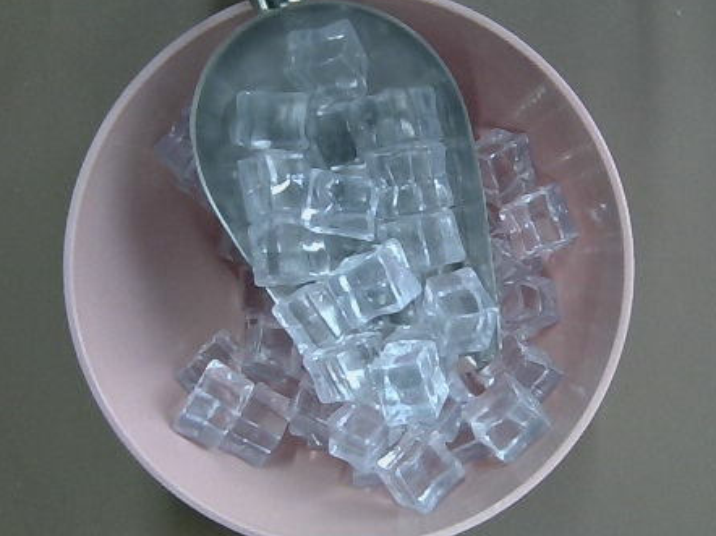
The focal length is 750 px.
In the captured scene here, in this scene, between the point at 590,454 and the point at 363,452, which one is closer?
the point at 363,452

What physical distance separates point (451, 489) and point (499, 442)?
0.083 feet

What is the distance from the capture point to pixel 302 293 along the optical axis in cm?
27.3

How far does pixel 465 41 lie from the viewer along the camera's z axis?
0.893 ft

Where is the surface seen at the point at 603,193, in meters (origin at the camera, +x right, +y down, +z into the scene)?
(0.087, -0.027, 0.263)

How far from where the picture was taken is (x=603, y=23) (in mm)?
351

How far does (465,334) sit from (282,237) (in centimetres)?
7.5

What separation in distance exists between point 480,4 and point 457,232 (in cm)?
14.3

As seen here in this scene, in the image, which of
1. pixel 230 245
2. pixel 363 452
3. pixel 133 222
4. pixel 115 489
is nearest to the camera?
pixel 363 452

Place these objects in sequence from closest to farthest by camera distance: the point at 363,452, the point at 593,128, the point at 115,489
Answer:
the point at 593,128, the point at 363,452, the point at 115,489

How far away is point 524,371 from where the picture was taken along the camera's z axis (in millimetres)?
284

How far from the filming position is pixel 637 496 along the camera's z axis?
34.1cm

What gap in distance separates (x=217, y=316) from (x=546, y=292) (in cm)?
14.6

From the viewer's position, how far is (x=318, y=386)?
0.28 metres

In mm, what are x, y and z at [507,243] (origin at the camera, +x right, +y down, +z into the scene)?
(61, -10, 304)

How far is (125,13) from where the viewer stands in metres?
0.38

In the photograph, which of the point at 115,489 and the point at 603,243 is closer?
the point at 603,243

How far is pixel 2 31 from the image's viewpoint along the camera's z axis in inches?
15.14

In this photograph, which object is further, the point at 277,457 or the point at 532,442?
the point at 277,457

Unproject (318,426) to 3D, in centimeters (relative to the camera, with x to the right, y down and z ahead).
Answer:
(-1.6, 6.4, 30.3)

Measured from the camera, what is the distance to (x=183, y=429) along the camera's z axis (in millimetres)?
295

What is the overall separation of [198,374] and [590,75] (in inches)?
8.80

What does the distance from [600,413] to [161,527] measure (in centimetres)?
21.9
